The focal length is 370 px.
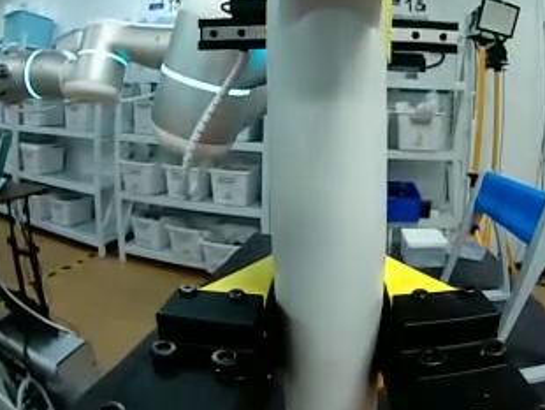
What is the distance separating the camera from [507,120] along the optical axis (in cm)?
230.3

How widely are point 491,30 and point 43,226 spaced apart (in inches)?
148.26

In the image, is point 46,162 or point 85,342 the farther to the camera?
point 46,162

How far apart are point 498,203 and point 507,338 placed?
0.238m

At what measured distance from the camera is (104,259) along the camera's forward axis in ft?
8.888

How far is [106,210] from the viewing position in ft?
9.390

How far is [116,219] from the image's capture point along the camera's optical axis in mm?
2694

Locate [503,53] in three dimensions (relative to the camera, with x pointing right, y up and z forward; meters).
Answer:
(1.385, 0.864, 1.774)

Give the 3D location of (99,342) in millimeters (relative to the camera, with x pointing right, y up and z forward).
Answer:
(-888, -733, 1661)

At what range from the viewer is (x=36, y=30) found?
287.5 centimetres

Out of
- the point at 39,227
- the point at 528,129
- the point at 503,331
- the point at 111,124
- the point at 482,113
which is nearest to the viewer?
the point at 503,331

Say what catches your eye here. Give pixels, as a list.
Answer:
- white pipette [327, 240]

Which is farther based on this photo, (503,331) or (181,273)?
(181,273)

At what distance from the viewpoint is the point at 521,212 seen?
0.417 m

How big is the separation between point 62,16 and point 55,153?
1.448 m

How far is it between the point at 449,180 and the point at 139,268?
234.3 centimetres

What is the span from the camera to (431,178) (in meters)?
2.525

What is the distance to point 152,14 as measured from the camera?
2825 millimetres
